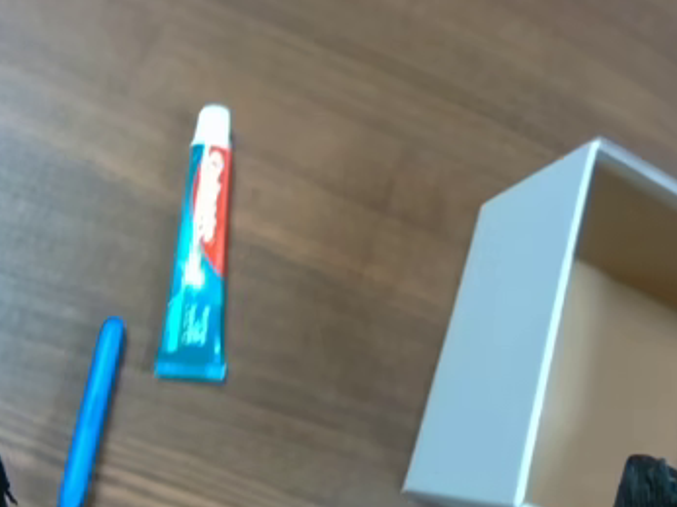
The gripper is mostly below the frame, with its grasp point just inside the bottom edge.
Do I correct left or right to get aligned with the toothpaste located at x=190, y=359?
It's left for the toothpaste located at x=190, y=359.

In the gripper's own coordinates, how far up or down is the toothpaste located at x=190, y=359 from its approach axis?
It's 10.9 centimeters down in the gripper's frame.

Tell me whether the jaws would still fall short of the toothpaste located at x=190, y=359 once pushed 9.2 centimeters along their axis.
Yes

